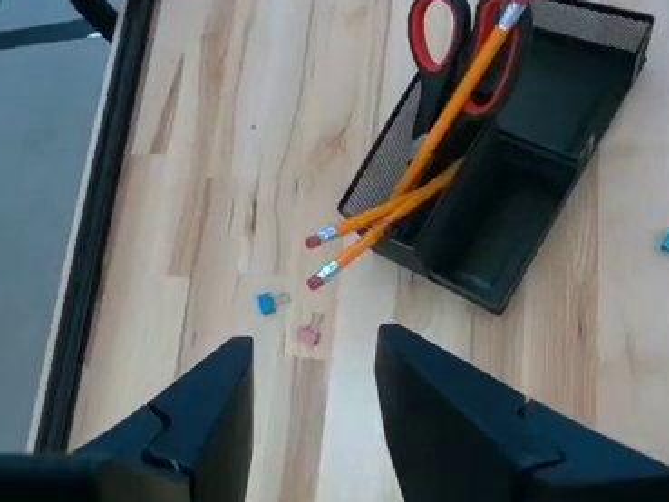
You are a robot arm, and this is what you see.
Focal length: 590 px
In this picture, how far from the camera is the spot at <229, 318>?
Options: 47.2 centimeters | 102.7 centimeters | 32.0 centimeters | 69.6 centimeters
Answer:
47.2 centimeters
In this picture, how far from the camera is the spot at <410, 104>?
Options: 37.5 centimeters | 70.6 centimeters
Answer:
37.5 centimeters
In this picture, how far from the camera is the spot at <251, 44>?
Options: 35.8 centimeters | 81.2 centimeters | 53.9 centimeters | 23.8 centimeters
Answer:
53.9 centimeters
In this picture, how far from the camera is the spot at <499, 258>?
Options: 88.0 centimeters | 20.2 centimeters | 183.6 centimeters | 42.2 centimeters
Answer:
42.2 centimeters
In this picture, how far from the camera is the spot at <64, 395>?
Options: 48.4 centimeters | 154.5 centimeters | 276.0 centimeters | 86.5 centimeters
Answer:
48.4 centimeters
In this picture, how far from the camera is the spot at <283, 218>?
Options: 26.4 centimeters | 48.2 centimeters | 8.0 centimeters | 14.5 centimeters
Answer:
48.2 centimeters
